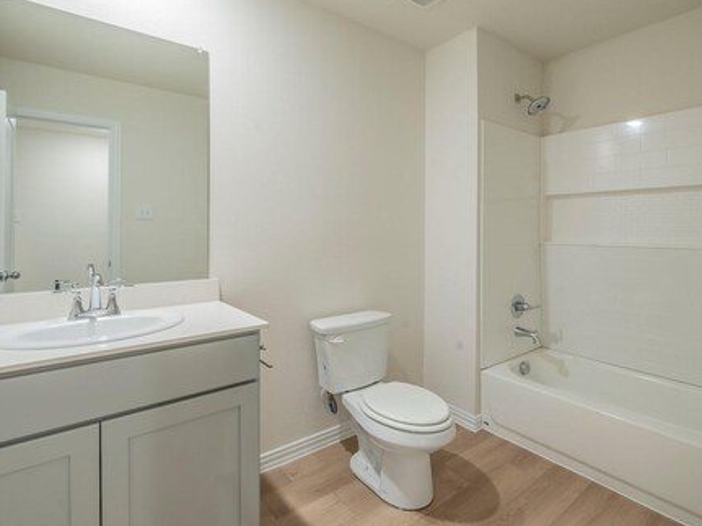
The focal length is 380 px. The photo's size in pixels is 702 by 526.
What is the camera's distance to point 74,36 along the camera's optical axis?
1.46 meters

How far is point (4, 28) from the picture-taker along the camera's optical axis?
4.46 feet

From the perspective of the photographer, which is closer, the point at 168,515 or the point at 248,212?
the point at 168,515

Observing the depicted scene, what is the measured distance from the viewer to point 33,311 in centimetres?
146

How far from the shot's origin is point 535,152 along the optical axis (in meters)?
2.52

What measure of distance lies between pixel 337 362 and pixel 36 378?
4.03 ft

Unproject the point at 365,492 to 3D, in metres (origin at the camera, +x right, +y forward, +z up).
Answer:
(0.08, 1.85, -1.04)

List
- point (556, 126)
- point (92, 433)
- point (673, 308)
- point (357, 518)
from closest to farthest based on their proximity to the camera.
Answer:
point (92, 433)
point (357, 518)
point (673, 308)
point (556, 126)

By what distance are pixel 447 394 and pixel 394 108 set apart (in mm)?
1878

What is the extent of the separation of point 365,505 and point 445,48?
2591 millimetres

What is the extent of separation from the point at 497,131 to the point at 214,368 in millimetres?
2040

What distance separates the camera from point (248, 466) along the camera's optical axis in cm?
138

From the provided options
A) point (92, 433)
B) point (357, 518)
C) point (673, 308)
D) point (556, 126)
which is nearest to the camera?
point (92, 433)

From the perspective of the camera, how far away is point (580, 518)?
165 cm

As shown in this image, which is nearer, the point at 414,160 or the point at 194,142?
the point at 194,142

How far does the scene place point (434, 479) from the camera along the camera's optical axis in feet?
6.31

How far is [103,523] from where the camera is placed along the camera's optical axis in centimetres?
115

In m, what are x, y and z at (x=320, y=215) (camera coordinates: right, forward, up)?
(-0.16, 2.11, 0.27)

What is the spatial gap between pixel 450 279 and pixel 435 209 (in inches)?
18.6

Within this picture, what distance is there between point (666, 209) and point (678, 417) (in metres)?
1.13

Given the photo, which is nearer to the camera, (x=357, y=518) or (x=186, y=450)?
(x=186, y=450)

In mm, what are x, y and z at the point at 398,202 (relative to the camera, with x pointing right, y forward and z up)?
(316, 2425, 402)

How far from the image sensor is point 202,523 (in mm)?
1313
